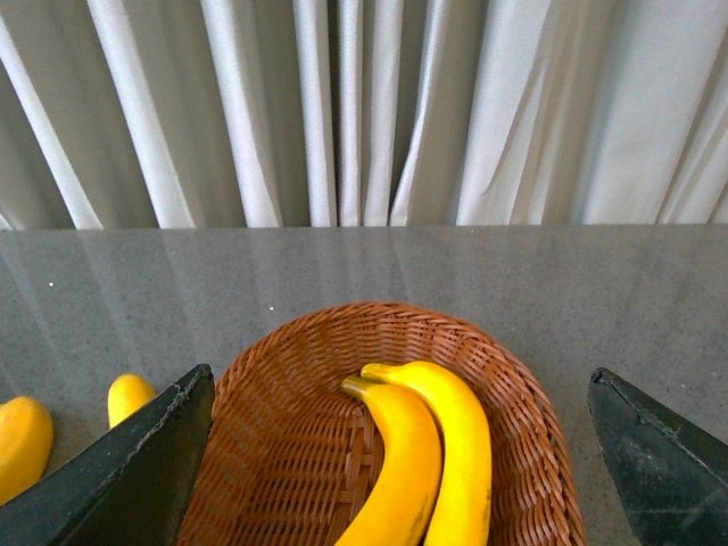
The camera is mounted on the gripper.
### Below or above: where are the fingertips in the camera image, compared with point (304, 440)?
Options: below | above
above

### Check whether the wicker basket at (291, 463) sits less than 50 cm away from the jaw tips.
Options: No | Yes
Yes

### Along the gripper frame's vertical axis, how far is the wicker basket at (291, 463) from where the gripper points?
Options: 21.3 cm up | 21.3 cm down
21.3 cm down

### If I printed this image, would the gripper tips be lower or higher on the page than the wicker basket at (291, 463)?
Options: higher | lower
higher

